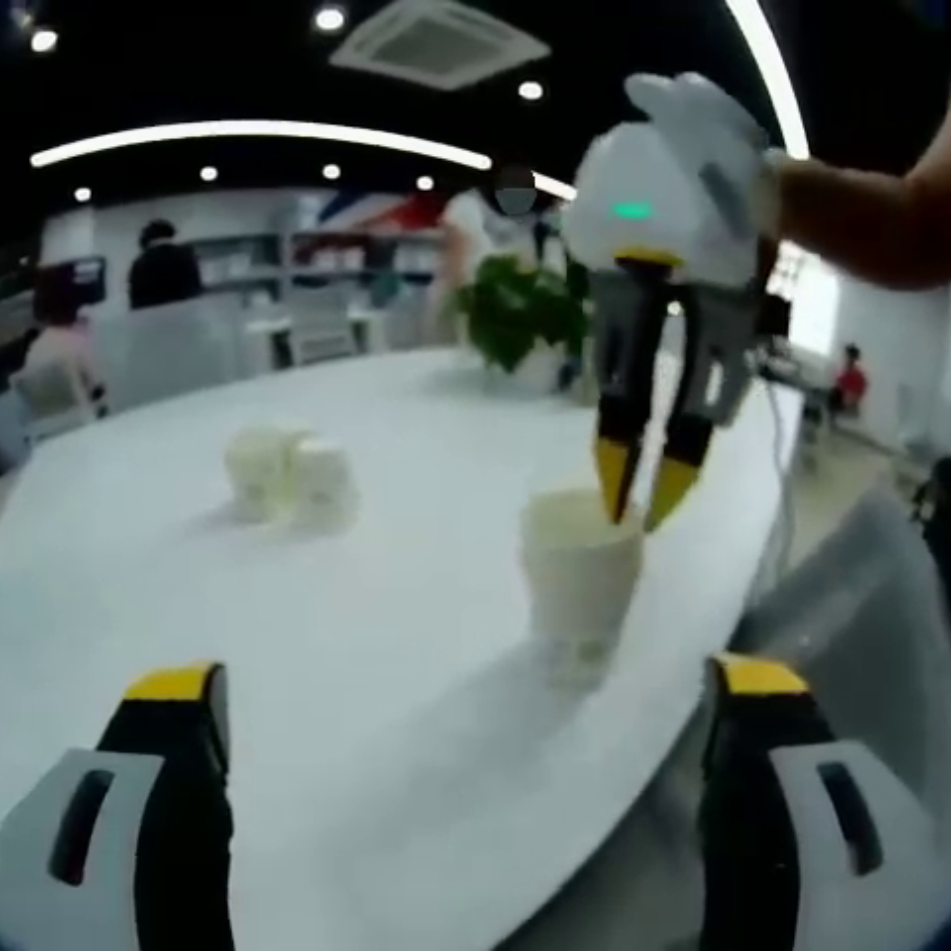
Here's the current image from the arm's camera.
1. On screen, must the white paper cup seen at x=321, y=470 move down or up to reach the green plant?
Up.
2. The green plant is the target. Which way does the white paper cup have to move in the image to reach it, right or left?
Right.
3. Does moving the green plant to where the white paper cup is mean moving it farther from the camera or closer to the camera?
Closer.
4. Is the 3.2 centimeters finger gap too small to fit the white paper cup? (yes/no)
Yes.
